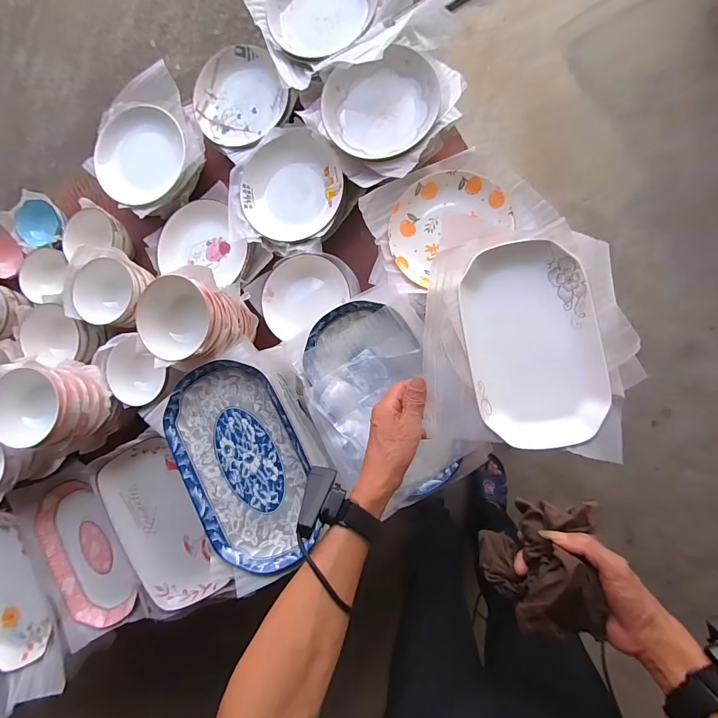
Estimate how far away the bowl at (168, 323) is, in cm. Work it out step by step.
Opposite edges: (172, 274), (172, 362)
Actual size ≈ 14.1 cm
Apparent size = 362 - 274 = 88 px
Focal length ≈ 370 px
Depth = focal length · actual size / apparent size = 370 · 14.1 / 88 = 59.3 cm
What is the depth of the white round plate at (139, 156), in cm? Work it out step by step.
Opposite edges: (139, 105), (139, 207)
Actual size ≈ 20.7 cm
Apparent size = 207 - 105 = 102 px
Depth = focal length · actual size / apparent size = 370 · 20.7 / 102 = 75.1 cm
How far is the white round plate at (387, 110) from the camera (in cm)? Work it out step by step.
Opposite edges: (321, 103), (440, 103)
Actual size ≈ 20.7 cm
Apparent size = 440 - 321 = 119 px
Depth = focal length · actual size / apparent size = 370 · 20.7 / 119 = 64.4 cm
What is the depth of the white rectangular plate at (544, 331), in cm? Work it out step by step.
Opposite edges: (511, 241), (556, 449)
Actual size ≈ 29.5 cm
Apparent size = √((556 - 511)² + (449 - 241)²) = 213 px
Depth = focal length · actual size / apparent size = 370 · 29.5 / 213 = 51.2 cm
